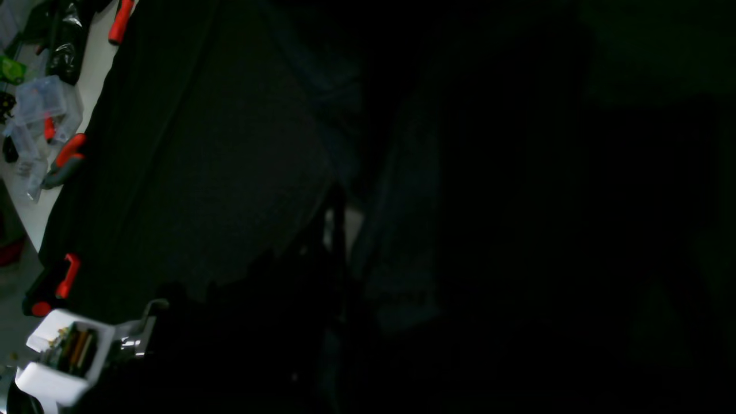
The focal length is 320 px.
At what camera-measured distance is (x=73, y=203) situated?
1.473 feet

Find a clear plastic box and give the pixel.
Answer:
(41, 98)

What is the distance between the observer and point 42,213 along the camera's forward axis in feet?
1.546

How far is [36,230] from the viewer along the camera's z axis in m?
0.469

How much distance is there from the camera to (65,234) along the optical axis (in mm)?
444

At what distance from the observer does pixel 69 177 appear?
0.451 metres
